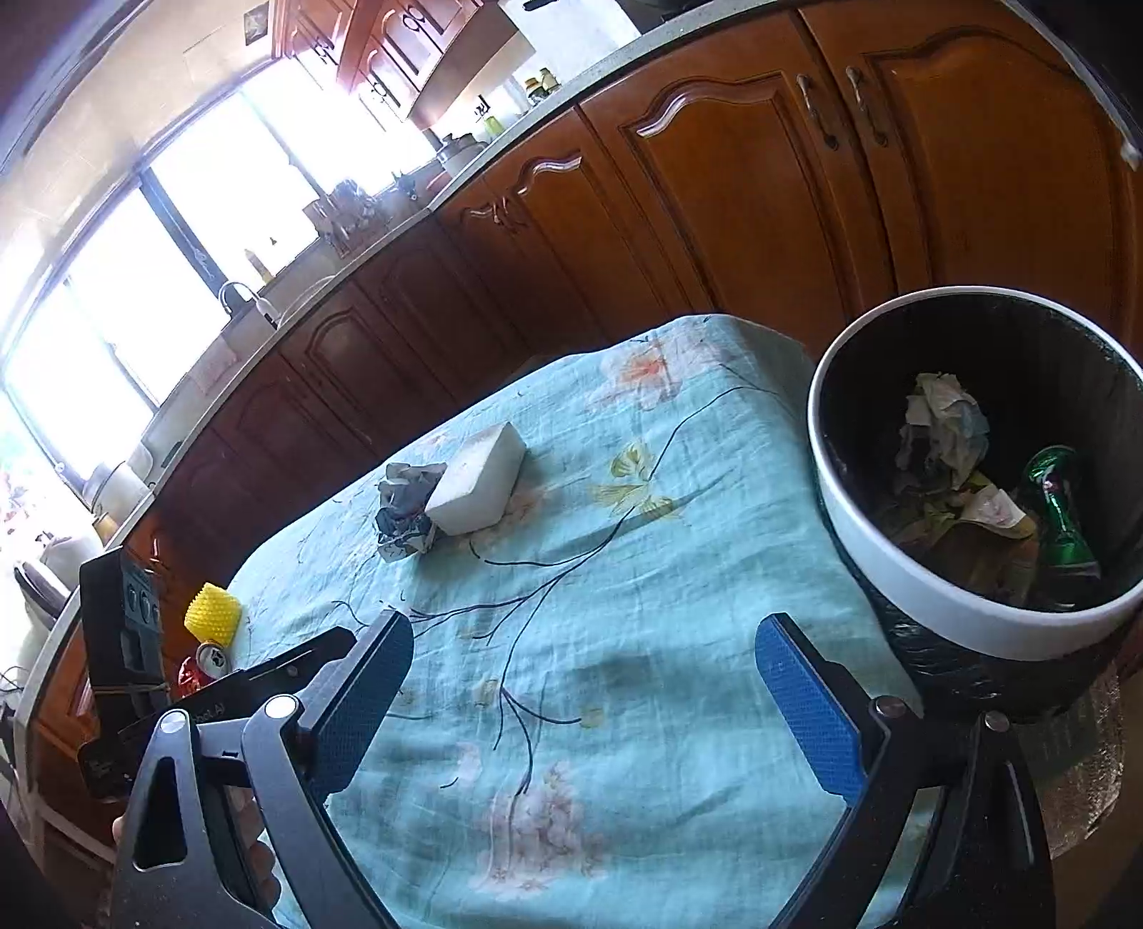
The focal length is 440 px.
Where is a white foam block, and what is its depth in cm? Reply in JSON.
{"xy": [470, 498], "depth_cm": 24.8}
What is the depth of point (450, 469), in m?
0.288
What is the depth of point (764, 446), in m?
0.190
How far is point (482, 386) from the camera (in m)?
1.573
